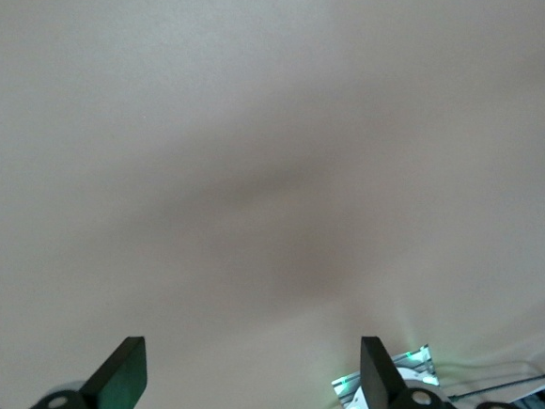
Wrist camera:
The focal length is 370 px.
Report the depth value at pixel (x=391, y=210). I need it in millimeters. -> 566 mm.
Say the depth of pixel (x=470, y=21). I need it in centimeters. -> 47.9 cm.
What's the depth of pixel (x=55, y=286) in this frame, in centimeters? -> 53.4 cm.
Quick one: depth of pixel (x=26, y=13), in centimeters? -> 40.9 cm.
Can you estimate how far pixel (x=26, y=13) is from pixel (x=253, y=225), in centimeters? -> 37.3 cm.
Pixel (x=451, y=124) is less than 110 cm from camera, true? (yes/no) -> Yes.
